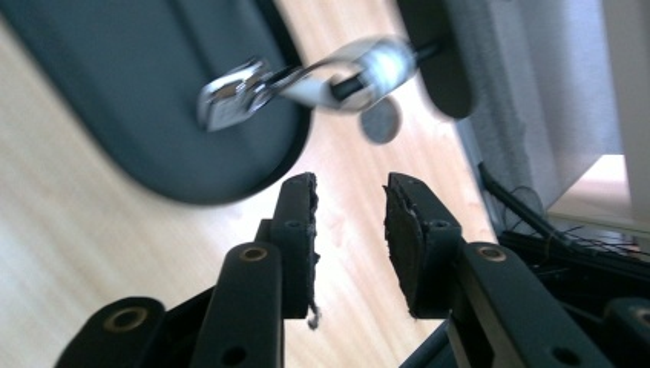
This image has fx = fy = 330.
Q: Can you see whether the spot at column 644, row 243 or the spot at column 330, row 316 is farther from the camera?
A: For the spot at column 644, row 243 versus the spot at column 330, row 316, the deeper object is the spot at column 644, row 243.
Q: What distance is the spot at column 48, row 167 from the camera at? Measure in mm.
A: From where the picture was taken, the spot at column 48, row 167 is about 215 mm away.
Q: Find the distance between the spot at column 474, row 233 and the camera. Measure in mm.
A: From the viewpoint of this photo, the spot at column 474, row 233 is 403 mm away.
